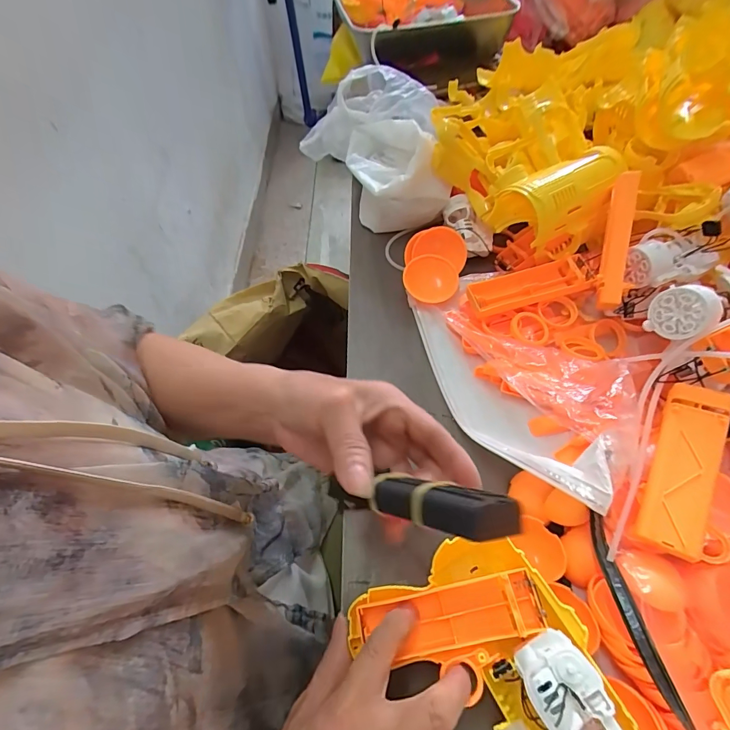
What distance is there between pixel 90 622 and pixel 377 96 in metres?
0.56

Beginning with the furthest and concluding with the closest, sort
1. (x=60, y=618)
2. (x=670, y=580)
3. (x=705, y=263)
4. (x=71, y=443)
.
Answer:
(x=705, y=263), (x=670, y=580), (x=71, y=443), (x=60, y=618)

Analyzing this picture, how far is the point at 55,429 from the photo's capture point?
16.4 cm

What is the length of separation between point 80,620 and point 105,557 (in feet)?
0.07

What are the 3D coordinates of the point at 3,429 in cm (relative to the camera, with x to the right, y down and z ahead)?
(-13.6, 2.4, 14.6)

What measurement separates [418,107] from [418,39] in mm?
178

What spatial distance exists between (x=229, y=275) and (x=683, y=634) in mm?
1247

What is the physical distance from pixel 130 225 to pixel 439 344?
2.387ft

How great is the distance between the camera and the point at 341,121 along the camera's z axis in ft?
1.61

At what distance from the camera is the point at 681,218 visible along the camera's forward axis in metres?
0.32

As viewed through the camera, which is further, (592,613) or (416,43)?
(416,43)

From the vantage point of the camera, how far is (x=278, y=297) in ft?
2.01

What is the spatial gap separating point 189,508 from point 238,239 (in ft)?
3.93

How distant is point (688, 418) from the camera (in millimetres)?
256

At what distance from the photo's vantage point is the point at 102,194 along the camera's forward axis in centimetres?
71.5

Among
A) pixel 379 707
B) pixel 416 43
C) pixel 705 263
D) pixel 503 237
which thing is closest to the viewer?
pixel 379 707

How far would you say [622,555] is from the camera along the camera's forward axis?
0.804 feet

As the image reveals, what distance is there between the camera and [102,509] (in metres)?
0.17

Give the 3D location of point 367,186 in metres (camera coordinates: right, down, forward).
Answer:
(0.003, -0.198, 0.433)

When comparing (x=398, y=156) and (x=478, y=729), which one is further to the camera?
(x=398, y=156)

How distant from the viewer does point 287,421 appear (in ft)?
0.80

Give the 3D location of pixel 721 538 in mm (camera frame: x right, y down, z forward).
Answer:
(217, 105, 237)

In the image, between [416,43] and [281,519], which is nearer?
[281,519]
